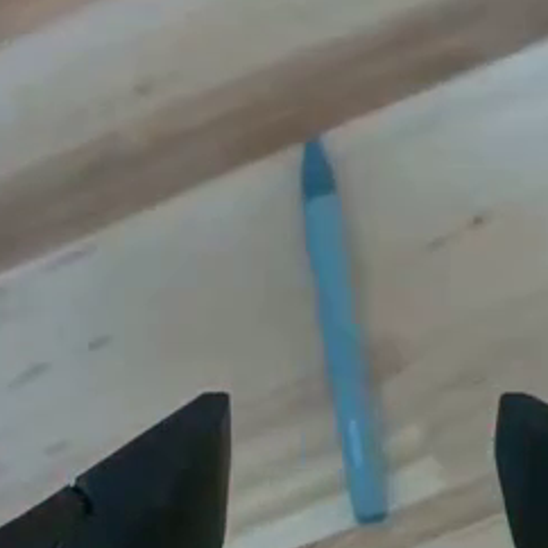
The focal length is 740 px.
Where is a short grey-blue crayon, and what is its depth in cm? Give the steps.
Position in the image: (340, 343)
Edges: (308, 144), (375, 521)
Apparent span = sqrt((375 - 308)^2 + (521 - 144)^2) = 383 px
True span ≈ 8.8 cm
Distance = focal length * true span / apparent span = 740 * 8.8 / 383 = 17.0 cm
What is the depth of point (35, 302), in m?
0.168
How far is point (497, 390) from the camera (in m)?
0.171
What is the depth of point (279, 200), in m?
0.164
